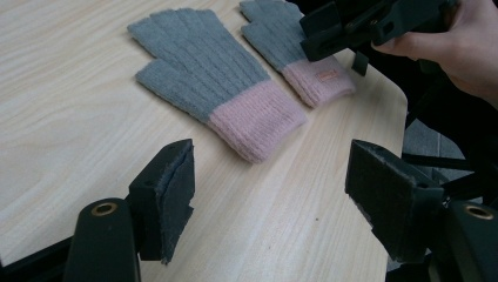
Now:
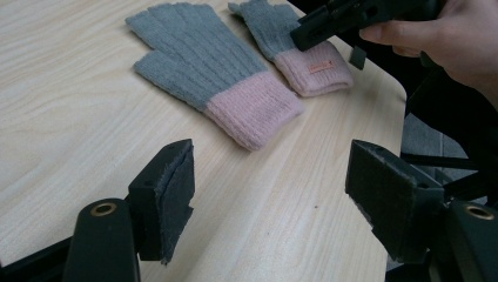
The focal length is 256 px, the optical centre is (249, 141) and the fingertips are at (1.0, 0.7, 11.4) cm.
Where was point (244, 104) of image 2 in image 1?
[247, 116]
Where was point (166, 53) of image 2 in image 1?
[168, 62]
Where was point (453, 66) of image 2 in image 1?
[465, 78]
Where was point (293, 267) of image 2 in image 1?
[294, 280]
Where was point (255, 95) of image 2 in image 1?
[258, 106]
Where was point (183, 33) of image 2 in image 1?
[186, 40]
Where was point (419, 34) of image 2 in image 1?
[434, 46]
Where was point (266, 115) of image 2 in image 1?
[268, 127]
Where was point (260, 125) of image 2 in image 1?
[262, 138]
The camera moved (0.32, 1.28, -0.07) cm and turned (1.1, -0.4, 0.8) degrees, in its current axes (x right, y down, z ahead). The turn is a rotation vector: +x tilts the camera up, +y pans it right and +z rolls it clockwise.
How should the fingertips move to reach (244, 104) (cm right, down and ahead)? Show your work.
Match in image 1: (247, 116)
Lens distortion: small
Without the rotation = (247, 116) rotated by (-1.1, 0.4, -0.8) degrees = (248, 121)
Parallax in y = 121 − 104 = 17 px
Pixels from centre = 121 − 141 = -20 px
Depth = (focal length × move down − pixels from centre × move ahead) / parallax = (256 × 1.28 − (-20) × (-0.07)) / 17 = (327.68 − 1.4) / 17 = 326.28 / 17 = 19.2 cm
Right of the camera = (x − centre x) × depth / focal length = (244 − 249) × 19.2 / 256 = -0.4 cm
Down from the camera = (y − centre y) × depth / focal length = (104 − 141) × 19.2 / 256 = -2.8 cm
From the fingertips = (right, down, depth) − fingertips = (-0.4, -2.8, 19.2) − (1.0, 0.7, 11.4) = (-1.4, -3.5, 7.8) cm
Between the fingers? no
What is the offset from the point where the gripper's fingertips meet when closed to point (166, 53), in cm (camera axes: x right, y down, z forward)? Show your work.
Match in image 1: (168, 62)
Lens distortion: small
Without the rotation = (168, 62) rotated by (-1.1, 0.4, -0.8) degrees = (169, 69)
Parallax in y = 69 − 53 = 16 px
Pixels from centre = 69 − 141 = -72 px
Depth = (focal length × move down − pixels from centre × move ahead) / parallax = (256 × 1.28 − (-72) × (-0.07)) / 16 = (327.68 − 5.04) / 16 = 322.64 / 16 = 20.2 cm
Right of the camera = (x − centre x) × depth / focal length = (166 − 249) × 20.2 / 256 = -6.5 cm
Down from the camera = (y − centre y) × depth / focal length = (53 − 141) × 20.2 / 256 = -6.9 cm
From the fingertips = (right, down, depth) − fingertips = (-6.5, -6.9, 20.2) − (1.0, 0.7, 11.4) = (-7.5, -7.6, 8.8) cm
Between the fingers? no
